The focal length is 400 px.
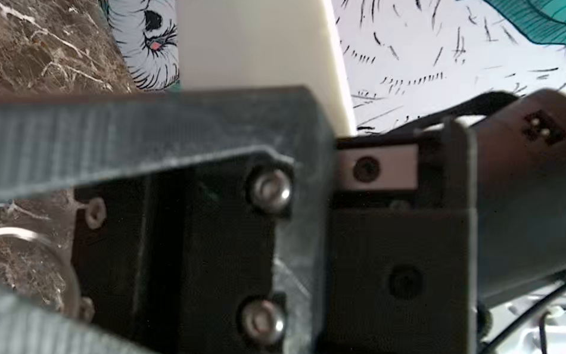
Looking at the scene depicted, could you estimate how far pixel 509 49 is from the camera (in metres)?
0.71

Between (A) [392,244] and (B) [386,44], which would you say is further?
(B) [386,44]

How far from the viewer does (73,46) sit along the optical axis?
55.7 cm

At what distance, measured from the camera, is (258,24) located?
4.29 inches

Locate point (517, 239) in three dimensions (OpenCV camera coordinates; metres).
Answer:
(0.070, 0.019, 0.143)

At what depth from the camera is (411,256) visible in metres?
0.08

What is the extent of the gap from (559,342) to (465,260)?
227 mm

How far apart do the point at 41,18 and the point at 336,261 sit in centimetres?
57.8

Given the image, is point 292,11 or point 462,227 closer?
point 462,227

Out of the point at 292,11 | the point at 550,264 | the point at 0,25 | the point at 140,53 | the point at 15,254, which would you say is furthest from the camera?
the point at 140,53

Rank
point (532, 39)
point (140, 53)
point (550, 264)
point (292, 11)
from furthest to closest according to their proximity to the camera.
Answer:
point (140, 53)
point (532, 39)
point (550, 264)
point (292, 11)

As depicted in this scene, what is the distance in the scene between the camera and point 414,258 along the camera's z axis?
0.08 meters

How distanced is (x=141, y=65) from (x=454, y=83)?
550 millimetres

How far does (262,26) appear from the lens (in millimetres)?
109

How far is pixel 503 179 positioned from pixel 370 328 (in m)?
0.09

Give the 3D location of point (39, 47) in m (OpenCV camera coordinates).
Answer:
(-0.309, -0.156, 0.472)

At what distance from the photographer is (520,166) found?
148 millimetres

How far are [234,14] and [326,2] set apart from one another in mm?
23

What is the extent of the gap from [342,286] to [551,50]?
733 millimetres

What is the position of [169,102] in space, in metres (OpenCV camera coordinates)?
(-0.015, -0.009, 0.051)

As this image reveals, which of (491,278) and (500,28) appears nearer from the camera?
(491,278)

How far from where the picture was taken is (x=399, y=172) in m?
0.10

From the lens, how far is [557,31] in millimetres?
695
